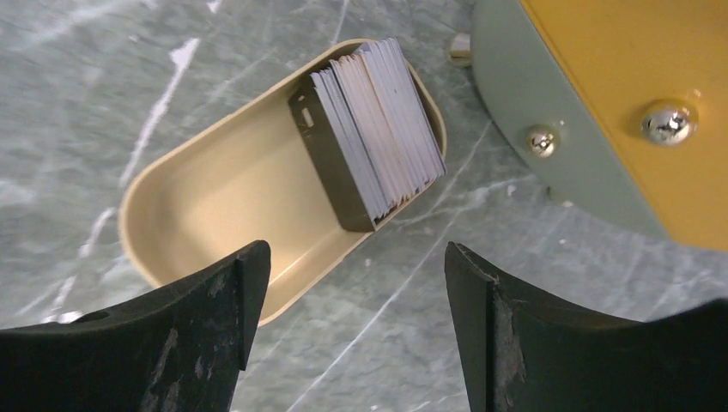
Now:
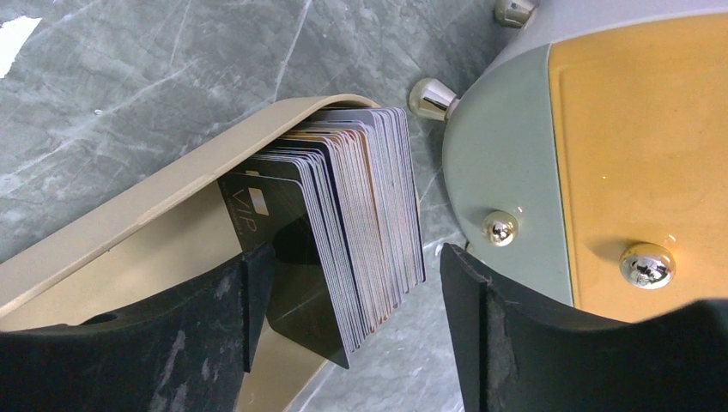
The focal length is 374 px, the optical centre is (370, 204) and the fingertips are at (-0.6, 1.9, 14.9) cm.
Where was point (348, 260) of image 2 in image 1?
[362, 144]
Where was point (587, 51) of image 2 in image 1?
out of view
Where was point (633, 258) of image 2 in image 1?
[648, 118]
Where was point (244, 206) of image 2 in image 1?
[306, 126]
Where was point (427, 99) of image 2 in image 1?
[456, 49]
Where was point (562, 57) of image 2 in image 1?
out of view
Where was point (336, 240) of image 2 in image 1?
[350, 128]
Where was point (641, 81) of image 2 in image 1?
out of view
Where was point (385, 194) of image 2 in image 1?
[390, 98]
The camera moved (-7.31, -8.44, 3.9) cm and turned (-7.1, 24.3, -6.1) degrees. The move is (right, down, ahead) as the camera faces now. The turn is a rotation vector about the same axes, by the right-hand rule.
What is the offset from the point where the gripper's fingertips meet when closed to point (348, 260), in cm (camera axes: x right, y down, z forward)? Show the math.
In image 1: (362, 144)
Lens distortion: small
Corrected for the turn = (362, 144) rotated by (7.1, -24.3, 6.1) degrees = (199, 76)
Disparity in y = 76 - 260 = -184 px
Pixels from centre = 76 - 204 = -128 px
Depth = (focal length * move down - pixels from centre * move ahead) / disparity = (374 * (-8.44) - (-128) * 3.9) / (-184) = (-3156.56 - (-499.2)) / (-184) = -2657.36 / (-184) = 14.4 cm
Right of the camera = (x - centre x) * depth / focal length = (348 - 370) * 14.4 / 374 = -0.8 cm
Down from the camera = (y - centre y) * depth / focal length = (260 - 204) * 14.4 / 374 = 2.2 cm
From the fingertips = (right, down, depth) - fingertips = (-0.8, 2.2, 14.4) - (-0.6, 1.9, 14.9) = (-0.2, 0.3, -0.5) cm
Between the fingers? yes
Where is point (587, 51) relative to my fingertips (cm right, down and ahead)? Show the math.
In image 1: out of view, so can't triangulate
Depth by eye ≈ 14.5 cm
Right of the camera = (x - centre x) * depth / focal length = (587 - 370) * 14.5 / 374 = 8.4 cm
Down from the camera = (y - centre y) * depth / focal length = (51 - 204) * 14.5 / 374 = -5.9 cm
From the fingertips = (right, down, depth) - fingertips = (8.4, -5.9, 14.5) - (-0.6, 1.9, 14.9) = (9.0, -7.8, -0.4) cm
Between the fingers? no
